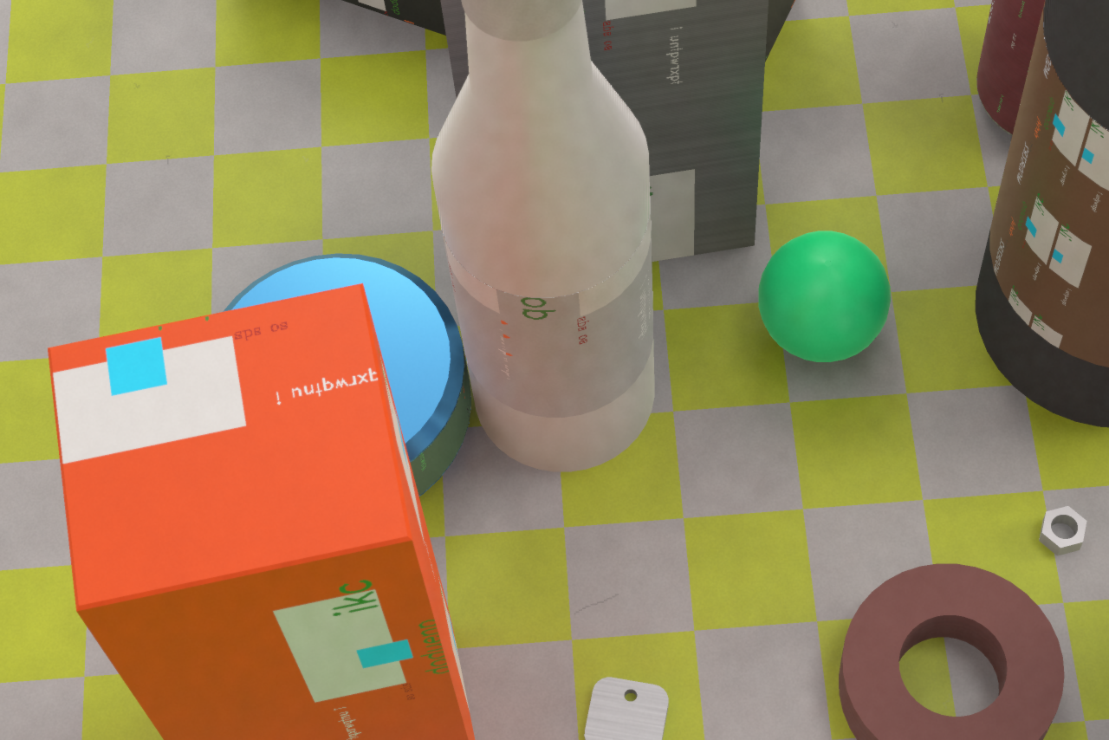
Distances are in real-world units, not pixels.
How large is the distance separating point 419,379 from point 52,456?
0.428 feet

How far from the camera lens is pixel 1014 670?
64.5 centimetres

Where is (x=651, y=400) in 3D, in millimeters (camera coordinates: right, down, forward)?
(31, 10, 706)

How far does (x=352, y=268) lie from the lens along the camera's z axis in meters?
0.703

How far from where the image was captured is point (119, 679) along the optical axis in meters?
0.679

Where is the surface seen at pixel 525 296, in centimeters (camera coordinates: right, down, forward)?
(-0.8, -2.0, 60.3)

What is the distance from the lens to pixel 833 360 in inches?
27.55

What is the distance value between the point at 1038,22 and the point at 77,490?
368 mm

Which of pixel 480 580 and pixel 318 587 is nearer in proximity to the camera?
pixel 318 587

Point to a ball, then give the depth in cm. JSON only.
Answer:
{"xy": [824, 296], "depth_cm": 68.3}

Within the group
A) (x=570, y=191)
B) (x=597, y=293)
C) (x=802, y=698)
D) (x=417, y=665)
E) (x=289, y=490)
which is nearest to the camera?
(x=289, y=490)

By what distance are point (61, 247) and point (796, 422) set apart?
0.262 meters

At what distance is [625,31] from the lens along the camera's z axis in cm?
62.1

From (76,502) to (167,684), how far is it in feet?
0.192

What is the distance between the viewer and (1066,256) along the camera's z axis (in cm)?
62.9

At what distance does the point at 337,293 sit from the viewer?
489 millimetres

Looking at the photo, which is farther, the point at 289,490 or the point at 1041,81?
the point at 1041,81

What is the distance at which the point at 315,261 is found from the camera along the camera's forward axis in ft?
2.314
